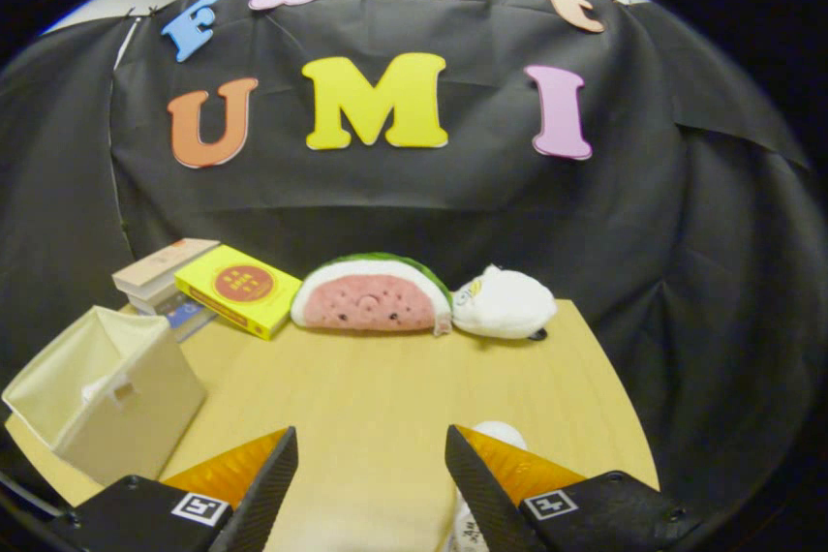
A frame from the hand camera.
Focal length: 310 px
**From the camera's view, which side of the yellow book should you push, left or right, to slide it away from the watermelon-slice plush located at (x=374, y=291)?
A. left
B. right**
B

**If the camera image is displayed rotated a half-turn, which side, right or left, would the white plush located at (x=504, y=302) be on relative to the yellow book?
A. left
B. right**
A

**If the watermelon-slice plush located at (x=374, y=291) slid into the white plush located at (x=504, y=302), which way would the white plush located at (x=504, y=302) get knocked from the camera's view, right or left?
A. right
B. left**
A

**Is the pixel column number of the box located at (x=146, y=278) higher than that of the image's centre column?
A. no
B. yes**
A

